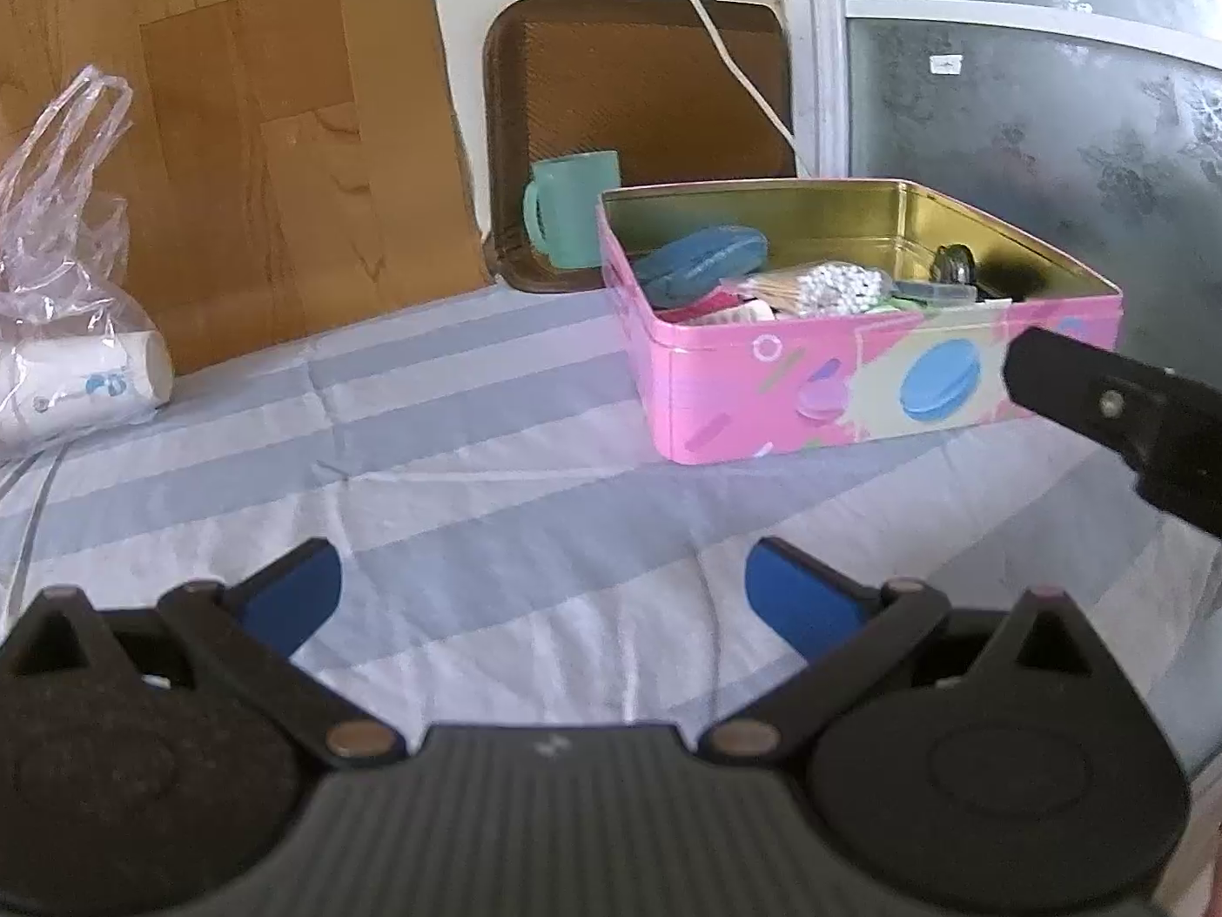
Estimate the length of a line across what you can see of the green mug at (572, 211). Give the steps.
Real size ≈ 10.5 cm
Endpoints: (572, 155), (572, 268)
Size in the image = 268 - 155 = 113 px
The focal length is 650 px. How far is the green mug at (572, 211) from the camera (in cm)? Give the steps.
Depth = focal length * real size / size in the image = 650 * 10.5 / 113 = 60.4 cm
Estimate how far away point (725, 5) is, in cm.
62.0
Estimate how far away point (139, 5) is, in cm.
40.3
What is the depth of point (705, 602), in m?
0.238
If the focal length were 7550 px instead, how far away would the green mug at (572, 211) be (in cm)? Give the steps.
Depth = focal length * real size / size in the image = 7550 * 10.5 / 113 = 701.5 cm
